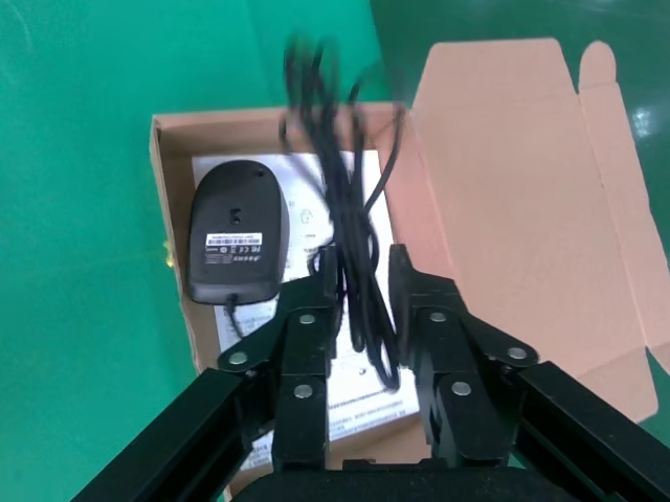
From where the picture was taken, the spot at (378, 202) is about 14.1 inches away.
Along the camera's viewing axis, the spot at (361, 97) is 14.9 inches out.
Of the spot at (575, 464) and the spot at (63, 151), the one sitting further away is the spot at (63, 151).
